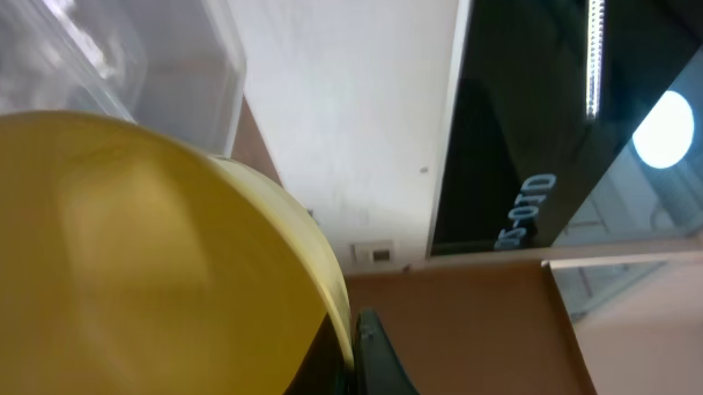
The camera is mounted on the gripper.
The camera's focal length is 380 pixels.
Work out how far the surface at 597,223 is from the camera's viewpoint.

114.3cm.

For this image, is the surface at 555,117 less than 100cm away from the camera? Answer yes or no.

Yes.

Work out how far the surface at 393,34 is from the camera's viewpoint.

59.1cm.

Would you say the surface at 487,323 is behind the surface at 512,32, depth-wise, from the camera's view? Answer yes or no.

Yes.

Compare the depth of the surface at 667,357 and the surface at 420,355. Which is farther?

The surface at 667,357.

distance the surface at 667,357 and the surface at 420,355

126.3cm.

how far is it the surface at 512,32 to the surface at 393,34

19.4cm.

